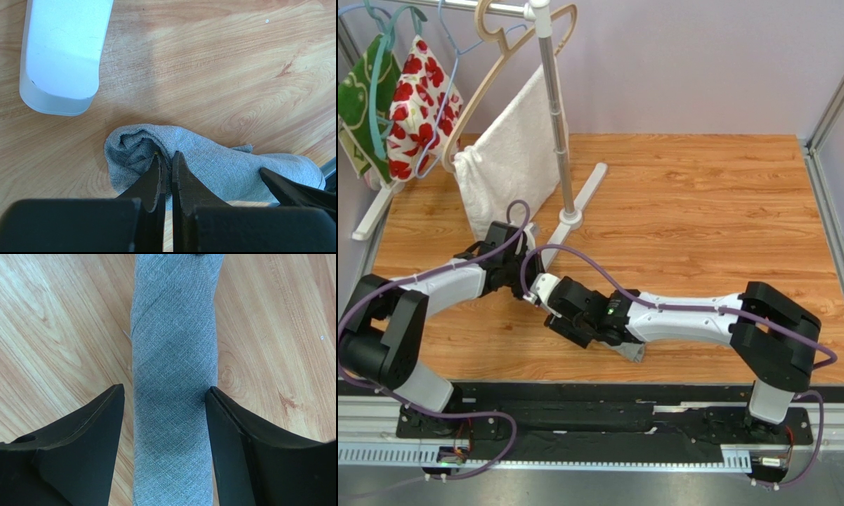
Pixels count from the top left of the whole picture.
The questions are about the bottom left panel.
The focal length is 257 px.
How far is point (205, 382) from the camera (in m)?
0.144
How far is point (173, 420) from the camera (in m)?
0.144
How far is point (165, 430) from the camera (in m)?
0.145
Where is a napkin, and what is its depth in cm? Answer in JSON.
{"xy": [173, 351], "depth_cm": 13.5}
